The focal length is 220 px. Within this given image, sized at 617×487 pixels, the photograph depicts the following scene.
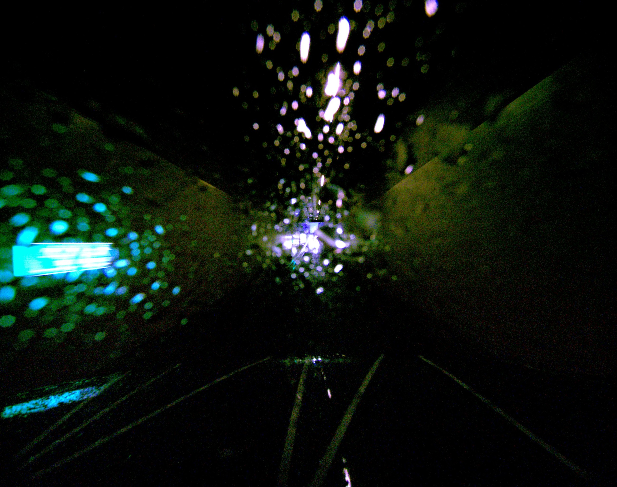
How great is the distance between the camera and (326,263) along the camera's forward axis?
1546 centimetres

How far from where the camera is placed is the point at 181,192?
4.37 m

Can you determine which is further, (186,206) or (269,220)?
(269,220)

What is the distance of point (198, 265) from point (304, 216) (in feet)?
89.2

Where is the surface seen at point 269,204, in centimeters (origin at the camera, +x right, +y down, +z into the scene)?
(-236, -245, 1269)

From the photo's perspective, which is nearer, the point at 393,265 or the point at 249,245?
the point at 393,265

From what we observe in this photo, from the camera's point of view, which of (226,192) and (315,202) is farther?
(315,202)

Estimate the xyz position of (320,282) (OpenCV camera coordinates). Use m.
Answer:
(0.44, 1.49, 8.86)

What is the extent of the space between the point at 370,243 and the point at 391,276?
2.49 meters

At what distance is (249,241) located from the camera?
8782 mm

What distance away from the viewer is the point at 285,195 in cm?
1537

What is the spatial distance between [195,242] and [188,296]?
1.17 meters

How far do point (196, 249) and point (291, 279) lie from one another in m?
5.45

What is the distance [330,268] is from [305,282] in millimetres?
4137

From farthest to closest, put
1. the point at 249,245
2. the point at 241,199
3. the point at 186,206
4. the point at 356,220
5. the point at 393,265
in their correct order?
the point at 356,220 > the point at 249,245 > the point at 241,199 > the point at 393,265 > the point at 186,206

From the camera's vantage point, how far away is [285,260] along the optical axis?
17.5m

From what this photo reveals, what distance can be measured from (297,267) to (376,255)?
693 centimetres

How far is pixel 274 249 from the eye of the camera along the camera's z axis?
554 inches

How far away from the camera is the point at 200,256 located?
198 inches

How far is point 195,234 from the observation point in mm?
4809

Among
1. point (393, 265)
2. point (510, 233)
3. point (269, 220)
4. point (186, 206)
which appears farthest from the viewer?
point (269, 220)

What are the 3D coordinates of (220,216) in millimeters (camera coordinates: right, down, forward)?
(-2487, -805, 6045)

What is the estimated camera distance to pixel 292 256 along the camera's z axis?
857 inches
